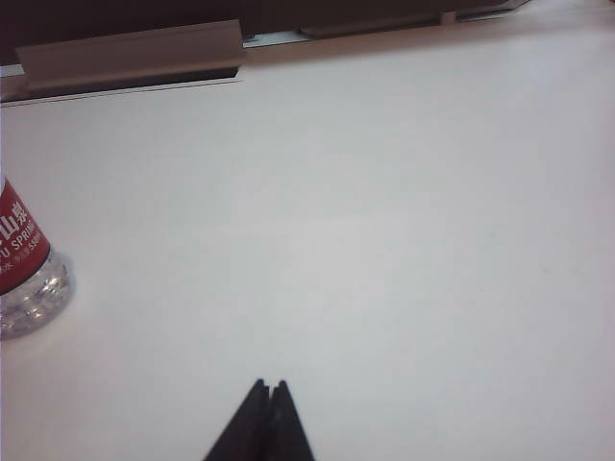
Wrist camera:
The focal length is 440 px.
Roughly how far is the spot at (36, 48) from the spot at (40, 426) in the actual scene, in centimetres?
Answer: 67.9cm
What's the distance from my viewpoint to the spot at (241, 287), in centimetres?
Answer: 29.0cm
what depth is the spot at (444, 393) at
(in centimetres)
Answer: 21.5cm
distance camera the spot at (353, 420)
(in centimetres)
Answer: 21.0cm
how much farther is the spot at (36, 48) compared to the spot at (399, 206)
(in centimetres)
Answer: 36.0cm
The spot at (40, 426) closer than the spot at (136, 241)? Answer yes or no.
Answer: yes
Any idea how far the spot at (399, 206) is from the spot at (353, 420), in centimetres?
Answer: 17.3cm
